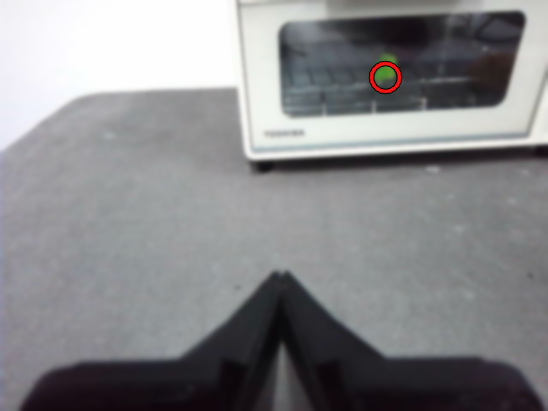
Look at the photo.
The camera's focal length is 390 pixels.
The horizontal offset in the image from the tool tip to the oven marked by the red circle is 10.1 centimetres to the right.
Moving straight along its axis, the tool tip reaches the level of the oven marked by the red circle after 29.2 centimetres.
